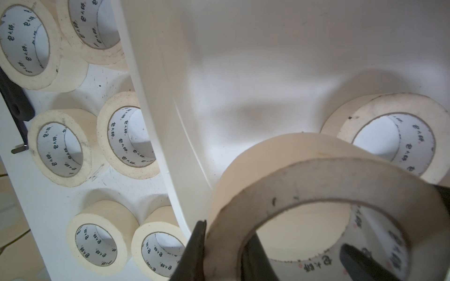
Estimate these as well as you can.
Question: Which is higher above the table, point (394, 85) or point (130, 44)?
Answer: point (130, 44)

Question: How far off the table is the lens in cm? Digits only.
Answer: 21.9

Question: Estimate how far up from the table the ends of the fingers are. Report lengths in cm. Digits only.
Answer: 13.9

